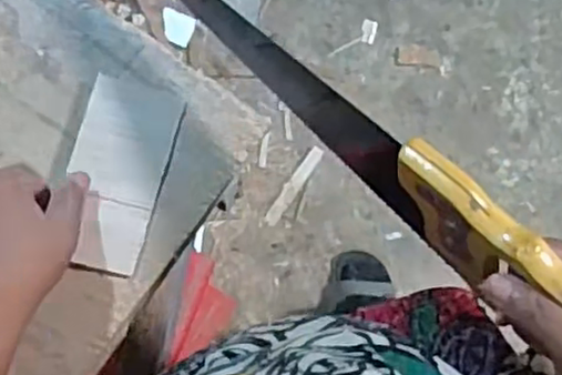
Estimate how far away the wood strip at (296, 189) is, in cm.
127.8
